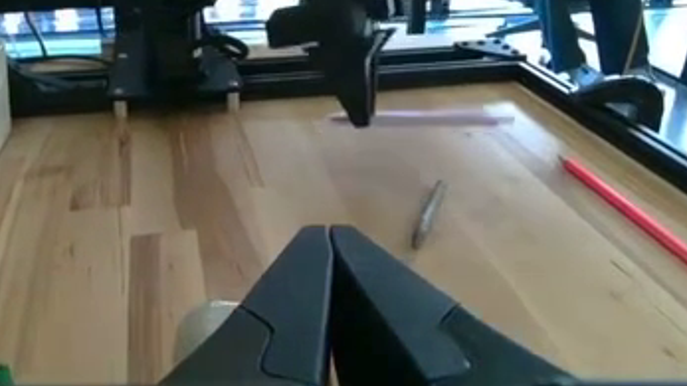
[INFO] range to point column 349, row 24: 0.437 meters
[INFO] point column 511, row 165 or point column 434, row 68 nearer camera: point column 511, row 165
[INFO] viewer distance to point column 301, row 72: 0.669 meters
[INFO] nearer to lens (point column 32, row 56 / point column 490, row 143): point column 490, row 143
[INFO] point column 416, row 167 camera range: 0.529 meters
